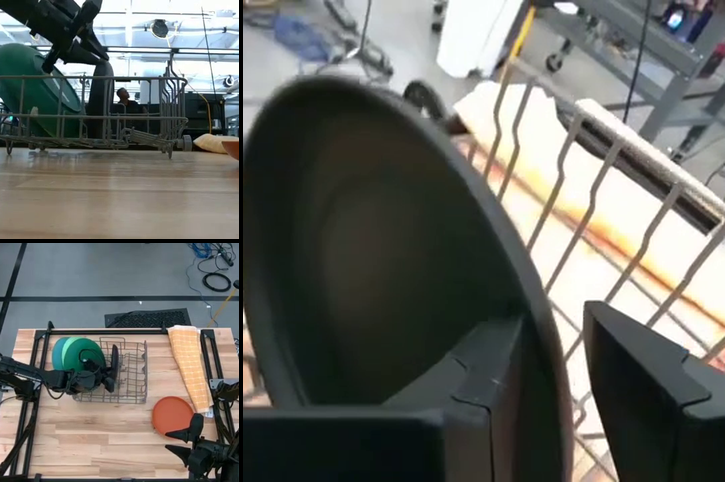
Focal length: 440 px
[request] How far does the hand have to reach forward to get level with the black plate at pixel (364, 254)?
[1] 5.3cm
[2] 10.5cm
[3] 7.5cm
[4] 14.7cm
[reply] 1
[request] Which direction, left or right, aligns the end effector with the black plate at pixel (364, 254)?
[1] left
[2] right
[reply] 1
